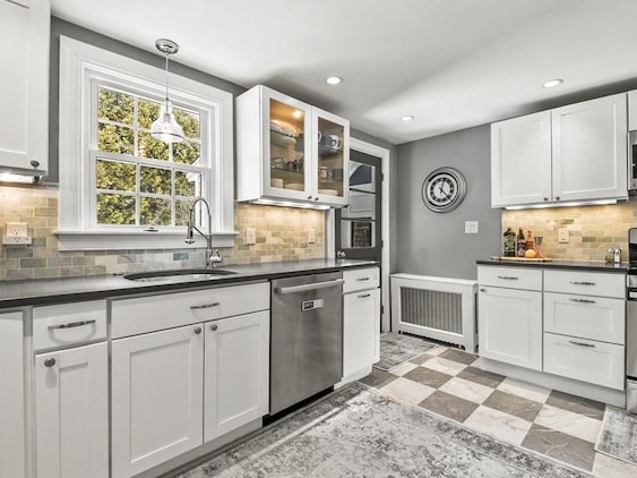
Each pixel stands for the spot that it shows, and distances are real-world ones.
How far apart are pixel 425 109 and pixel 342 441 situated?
283 cm

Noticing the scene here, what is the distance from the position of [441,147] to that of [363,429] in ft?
10.3

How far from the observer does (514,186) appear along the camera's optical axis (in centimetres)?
297

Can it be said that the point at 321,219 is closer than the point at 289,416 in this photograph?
No

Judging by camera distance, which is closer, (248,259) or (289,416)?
(289,416)

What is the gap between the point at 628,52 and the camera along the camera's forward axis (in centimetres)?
206

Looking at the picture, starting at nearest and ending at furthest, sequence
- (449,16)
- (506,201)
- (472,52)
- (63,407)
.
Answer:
(63,407) < (449,16) < (472,52) < (506,201)

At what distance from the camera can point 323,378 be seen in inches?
92.9

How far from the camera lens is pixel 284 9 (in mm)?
1781

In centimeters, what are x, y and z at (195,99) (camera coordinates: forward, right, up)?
(243, -88, 100)

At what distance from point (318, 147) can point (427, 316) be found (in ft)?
7.54

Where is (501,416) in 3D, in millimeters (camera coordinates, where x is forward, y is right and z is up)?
(2152, 1222, -1177)

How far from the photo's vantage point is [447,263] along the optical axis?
12.6 feet

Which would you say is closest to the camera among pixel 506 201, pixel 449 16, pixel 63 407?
pixel 63 407

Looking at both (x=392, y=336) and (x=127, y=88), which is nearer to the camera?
(x=127, y=88)

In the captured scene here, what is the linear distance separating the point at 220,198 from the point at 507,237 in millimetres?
2700

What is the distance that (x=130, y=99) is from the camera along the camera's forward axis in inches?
87.6

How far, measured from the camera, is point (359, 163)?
3.84 meters

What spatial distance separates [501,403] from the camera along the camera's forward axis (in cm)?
232

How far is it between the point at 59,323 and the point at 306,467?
1328mm

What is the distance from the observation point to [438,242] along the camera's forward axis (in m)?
3.92

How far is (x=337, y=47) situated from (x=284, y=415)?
2.42 meters

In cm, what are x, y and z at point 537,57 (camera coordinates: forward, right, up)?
(215, 148, 122)
